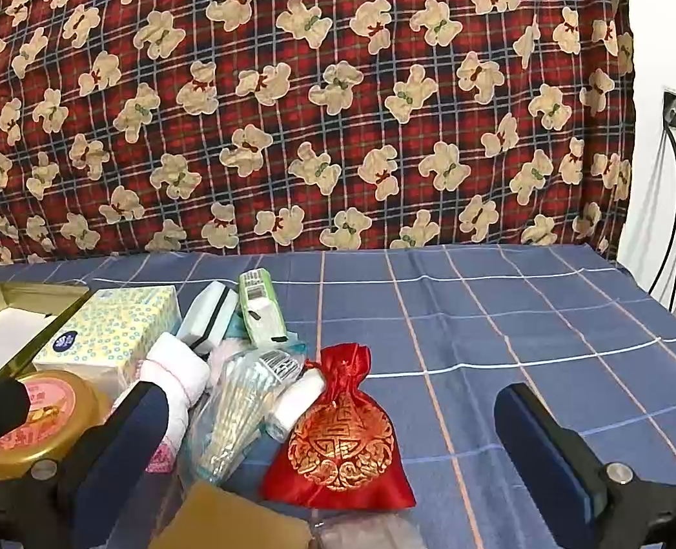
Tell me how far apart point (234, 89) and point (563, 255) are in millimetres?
538

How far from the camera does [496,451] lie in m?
0.232

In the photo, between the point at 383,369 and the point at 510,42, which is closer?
the point at 383,369

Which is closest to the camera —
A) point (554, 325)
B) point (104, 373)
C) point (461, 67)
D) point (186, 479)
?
point (186, 479)

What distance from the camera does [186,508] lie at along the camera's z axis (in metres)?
0.158

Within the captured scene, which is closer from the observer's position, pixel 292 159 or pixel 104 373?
pixel 104 373

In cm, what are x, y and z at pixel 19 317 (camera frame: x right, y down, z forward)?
(-39.1, 5.4, 37.0)

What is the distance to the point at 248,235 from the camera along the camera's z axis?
578mm

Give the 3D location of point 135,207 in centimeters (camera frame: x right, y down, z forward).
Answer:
(-30.1, -10.0, 53.3)

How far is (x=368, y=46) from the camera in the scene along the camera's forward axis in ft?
1.517

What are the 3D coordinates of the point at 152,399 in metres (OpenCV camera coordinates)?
(-0.051, 0.035, 0.097)

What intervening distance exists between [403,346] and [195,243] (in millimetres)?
369

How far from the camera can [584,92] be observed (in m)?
0.491

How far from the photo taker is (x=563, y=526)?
6.2cm

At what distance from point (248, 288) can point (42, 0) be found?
60.4cm

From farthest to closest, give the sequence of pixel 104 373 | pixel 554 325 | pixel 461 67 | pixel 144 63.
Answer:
pixel 461 67
pixel 144 63
pixel 554 325
pixel 104 373

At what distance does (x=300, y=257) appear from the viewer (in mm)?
560

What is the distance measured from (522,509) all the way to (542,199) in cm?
50.3

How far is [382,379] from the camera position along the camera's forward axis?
31.3 centimetres

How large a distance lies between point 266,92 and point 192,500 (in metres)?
0.474

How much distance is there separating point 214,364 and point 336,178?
34.3 cm

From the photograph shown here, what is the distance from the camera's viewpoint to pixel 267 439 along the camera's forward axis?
25.2 cm

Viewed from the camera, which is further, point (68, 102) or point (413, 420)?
point (68, 102)
